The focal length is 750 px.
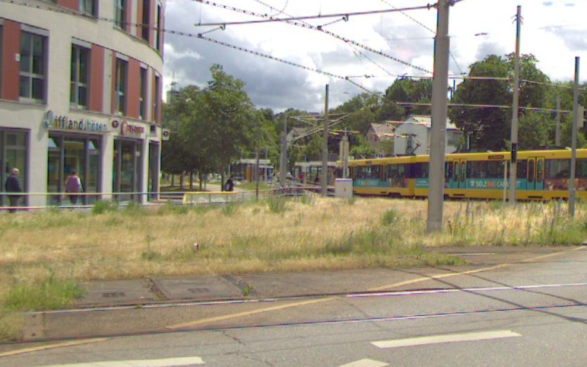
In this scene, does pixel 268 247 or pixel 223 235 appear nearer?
pixel 268 247

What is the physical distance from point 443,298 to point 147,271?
13.4 ft

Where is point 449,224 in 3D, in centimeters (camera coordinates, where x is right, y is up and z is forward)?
(334, -84, 1566)

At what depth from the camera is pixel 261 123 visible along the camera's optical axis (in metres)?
45.2

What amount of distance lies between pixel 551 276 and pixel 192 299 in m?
5.16

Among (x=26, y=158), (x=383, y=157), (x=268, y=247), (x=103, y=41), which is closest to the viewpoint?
(x=268, y=247)

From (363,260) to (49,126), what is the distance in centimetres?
2301

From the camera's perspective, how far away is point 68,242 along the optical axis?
14438mm

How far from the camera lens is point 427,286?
9.53m

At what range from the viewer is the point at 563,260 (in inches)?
473

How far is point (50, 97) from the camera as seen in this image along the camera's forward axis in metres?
31.8

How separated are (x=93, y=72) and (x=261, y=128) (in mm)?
12635

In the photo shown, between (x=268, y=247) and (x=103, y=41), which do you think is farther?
(x=103, y=41)

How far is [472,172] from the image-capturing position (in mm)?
51081

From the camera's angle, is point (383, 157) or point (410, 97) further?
point (383, 157)

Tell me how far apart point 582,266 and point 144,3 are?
34.4 meters

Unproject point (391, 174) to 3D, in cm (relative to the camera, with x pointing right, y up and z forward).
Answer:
(819, 68, 6095)

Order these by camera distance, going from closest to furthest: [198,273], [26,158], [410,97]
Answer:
[198,273] → [26,158] → [410,97]

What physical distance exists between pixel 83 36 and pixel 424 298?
2843 cm

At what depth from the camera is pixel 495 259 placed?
12292 mm

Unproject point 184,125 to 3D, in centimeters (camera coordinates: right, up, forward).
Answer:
(-667, 351, 4742)

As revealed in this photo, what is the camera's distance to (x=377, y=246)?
13811 millimetres

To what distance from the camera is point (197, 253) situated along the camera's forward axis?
1273cm
